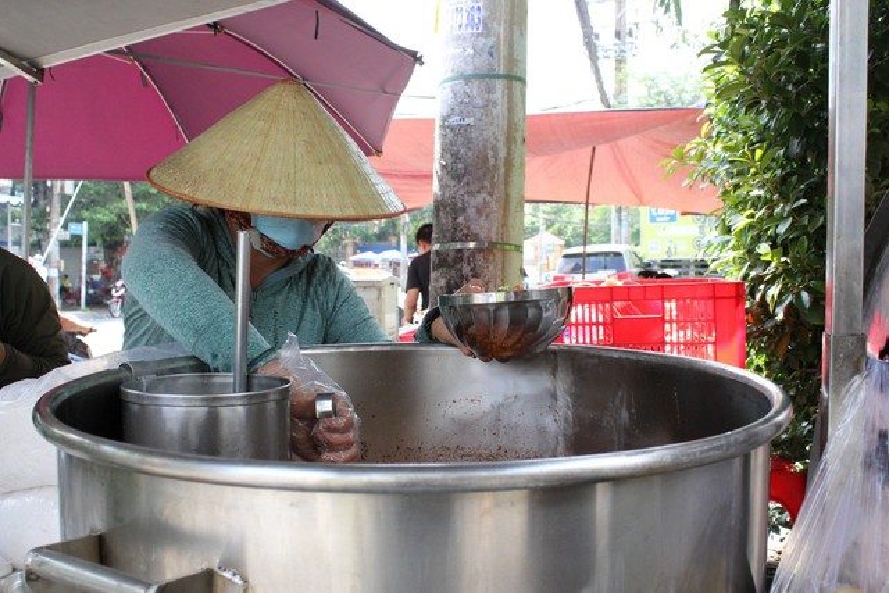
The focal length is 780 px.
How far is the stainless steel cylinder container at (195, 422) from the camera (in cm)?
95.8
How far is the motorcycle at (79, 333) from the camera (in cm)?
457.0
